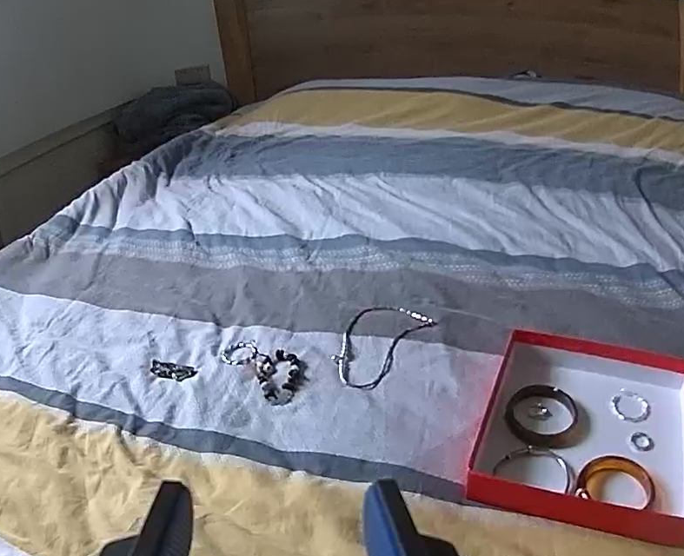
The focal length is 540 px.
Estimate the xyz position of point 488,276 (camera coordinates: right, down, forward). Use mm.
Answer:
(201, -5, 715)

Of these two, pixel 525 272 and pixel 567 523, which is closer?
pixel 567 523

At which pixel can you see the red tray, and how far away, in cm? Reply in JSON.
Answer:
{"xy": [582, 509], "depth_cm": 35.8}

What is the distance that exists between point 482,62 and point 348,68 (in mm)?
492

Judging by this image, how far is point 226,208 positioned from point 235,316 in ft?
1.350

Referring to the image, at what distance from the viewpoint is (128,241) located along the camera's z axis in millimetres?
918

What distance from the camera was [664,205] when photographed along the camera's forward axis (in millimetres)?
981

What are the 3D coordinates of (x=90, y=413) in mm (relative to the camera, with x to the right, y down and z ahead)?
(-269, 141, 516)

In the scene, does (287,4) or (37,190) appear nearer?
(37,190)

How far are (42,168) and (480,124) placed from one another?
1475 millimetres

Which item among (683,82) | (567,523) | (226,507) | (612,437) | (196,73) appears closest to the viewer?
(567,523)

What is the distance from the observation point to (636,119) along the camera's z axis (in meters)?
1.386

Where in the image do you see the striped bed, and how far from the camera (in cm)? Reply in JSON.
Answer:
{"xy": [461, 222], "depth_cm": 89.1}

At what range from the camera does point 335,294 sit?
2.285 ft

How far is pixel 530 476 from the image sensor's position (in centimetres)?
42.1

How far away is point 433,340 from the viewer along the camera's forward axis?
592mm

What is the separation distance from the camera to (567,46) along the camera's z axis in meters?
1.646

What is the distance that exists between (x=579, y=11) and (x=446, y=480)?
177.9 cm

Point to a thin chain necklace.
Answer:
[378, 348]

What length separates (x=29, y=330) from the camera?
0.657m
